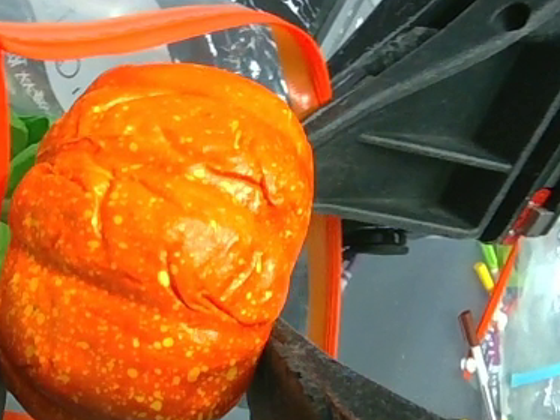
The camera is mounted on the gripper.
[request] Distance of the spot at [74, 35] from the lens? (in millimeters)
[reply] 132 mm
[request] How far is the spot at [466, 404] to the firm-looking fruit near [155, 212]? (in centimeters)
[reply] 77 cm
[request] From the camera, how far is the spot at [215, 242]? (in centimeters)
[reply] 11 cm
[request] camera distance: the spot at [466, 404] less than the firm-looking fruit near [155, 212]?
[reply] No
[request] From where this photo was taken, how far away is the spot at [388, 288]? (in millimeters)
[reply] 697 mm
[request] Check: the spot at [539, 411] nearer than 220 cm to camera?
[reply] Yes
